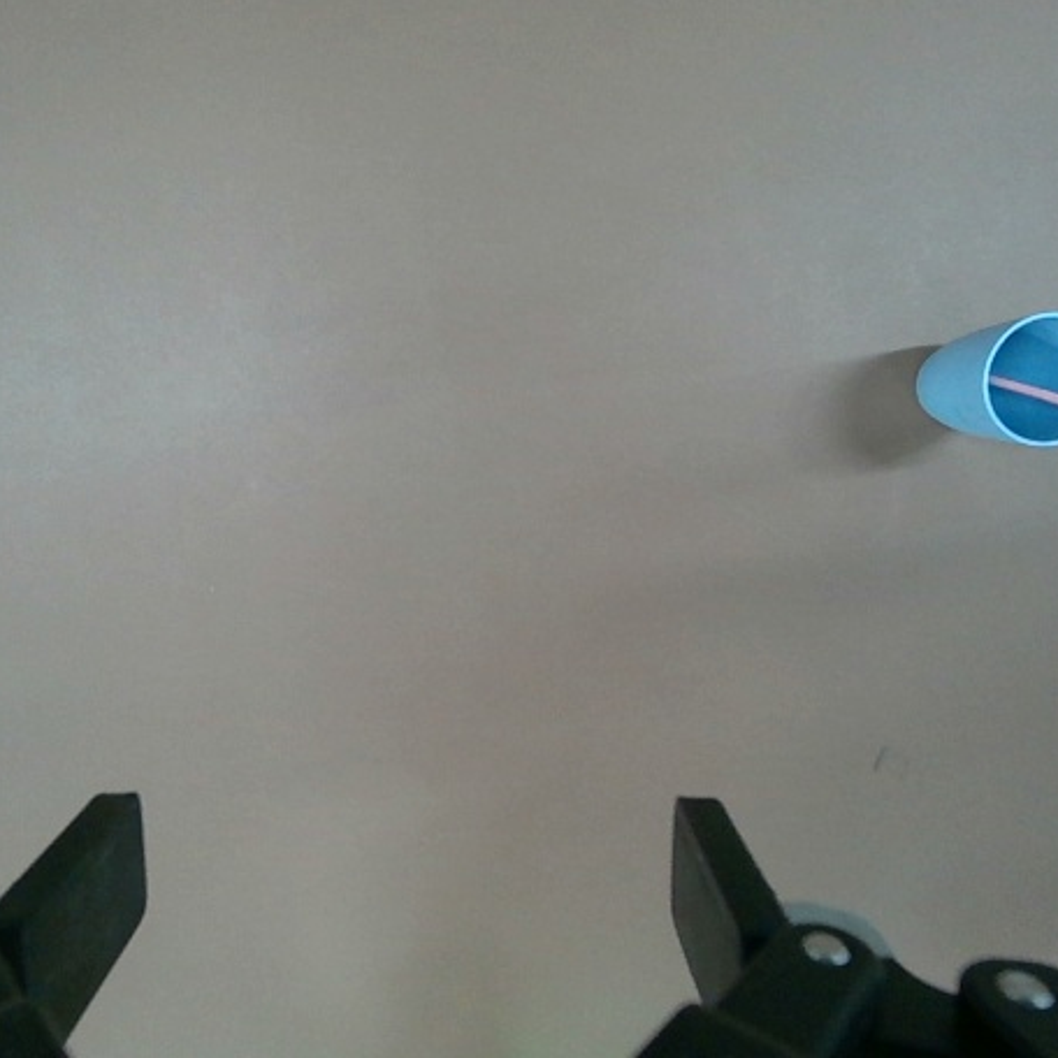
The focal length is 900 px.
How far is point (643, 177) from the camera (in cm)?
60.6
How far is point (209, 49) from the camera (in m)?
0.594
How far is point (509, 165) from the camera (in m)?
0.604
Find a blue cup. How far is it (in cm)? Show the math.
Location: (1056, 351)
Endpoints: (1016, 321), (1016, 441)
Apparent span = 441 - 321 = 120 px
Actual span: about 7.5 cm
Distance = focal length * actual span / apparent span = 900 * 7.5 / 120 = 56.2 cm
